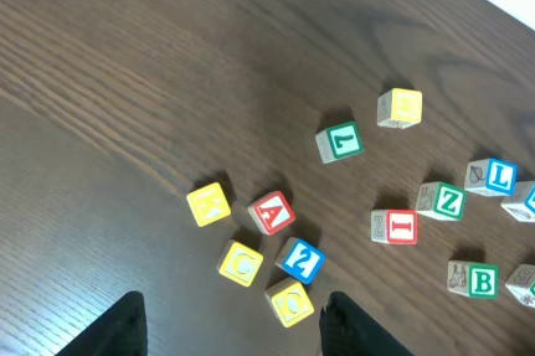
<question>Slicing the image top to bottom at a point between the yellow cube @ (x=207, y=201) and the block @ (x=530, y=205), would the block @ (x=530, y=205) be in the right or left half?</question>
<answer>Right.</answer>
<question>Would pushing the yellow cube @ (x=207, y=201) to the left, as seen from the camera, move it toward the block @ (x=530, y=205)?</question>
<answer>No.</answer>
